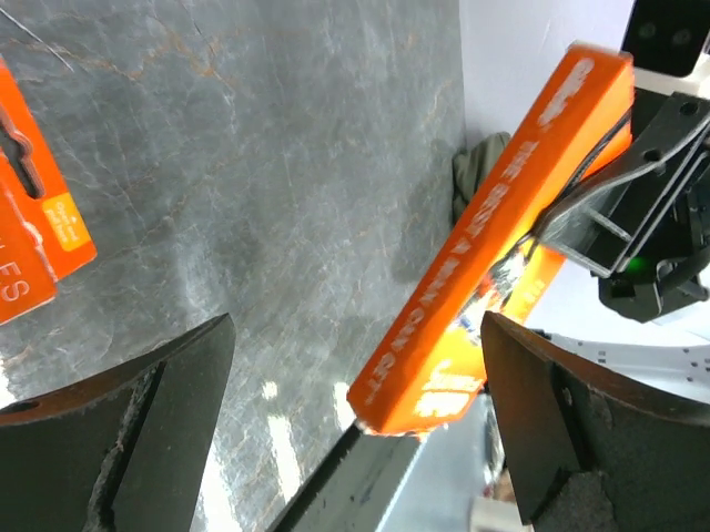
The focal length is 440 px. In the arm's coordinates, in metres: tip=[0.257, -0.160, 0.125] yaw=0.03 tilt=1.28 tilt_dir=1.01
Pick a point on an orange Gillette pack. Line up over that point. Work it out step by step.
Orange Gillette pack: pixel (419, 381)
Where the gripper would land: (136, 311)
Gap right in the picture ≈ 0.046 m
Gap up in the picture ≈ -0.028 m
Picture right, in the arm's axes = (cos(yaw), sin(yaw)) = (cos(0.03), sin(0.03)) = (1.000, 0.030)
Picture up, in the arm's axes = (-sin(yaw), cos(yaw)) = (-0.030, 1.000)
Move = gap right · picture right + gap up · picture up = 0.046 · (1.000, 0.030) + (-0.028) · (-0.030, 1.000) = (0.047, -0.027) m
New position = tip + move = (0.257, -0.160) + (0.047, -0.027) = (0.304, -0.187) m
Length of the move = √(0.047² + (-0.027)²) = 0.054 m
Already lined up (within 0.02 m)? 0.054 ≥ 0.02, so no
